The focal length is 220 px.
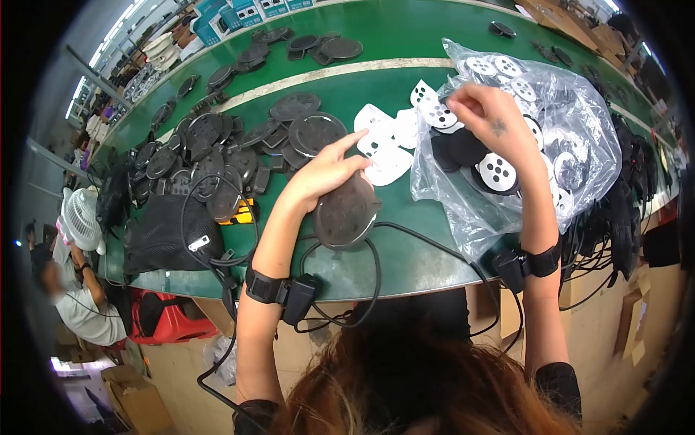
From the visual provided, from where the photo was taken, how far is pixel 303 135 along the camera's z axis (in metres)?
0.308

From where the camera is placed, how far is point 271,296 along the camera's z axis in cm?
25.0

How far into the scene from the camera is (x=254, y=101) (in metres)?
0.383

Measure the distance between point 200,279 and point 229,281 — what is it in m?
0.103

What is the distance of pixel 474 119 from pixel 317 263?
0.877 feet

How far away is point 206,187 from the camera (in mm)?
305

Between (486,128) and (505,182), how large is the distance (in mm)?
128

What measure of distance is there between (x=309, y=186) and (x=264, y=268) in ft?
0.361

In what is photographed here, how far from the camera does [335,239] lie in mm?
261

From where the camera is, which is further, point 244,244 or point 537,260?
point 244,244

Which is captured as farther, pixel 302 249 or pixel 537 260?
pixel 302 249

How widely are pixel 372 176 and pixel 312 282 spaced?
0.164 m

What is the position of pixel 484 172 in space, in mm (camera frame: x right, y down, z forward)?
(186, -69, 282)

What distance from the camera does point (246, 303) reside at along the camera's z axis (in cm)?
24.2

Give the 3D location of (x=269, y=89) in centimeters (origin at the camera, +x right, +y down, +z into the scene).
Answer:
(-18.6, -27.5, 38.4)

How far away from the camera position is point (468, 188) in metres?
0.297

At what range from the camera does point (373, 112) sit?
0.321m

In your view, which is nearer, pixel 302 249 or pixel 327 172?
pixel 327 172

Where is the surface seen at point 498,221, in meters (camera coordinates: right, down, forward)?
(0.206, 0.003, 0.279)

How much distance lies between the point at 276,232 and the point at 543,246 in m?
0.314

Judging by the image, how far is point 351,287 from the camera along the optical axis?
28.9 cm
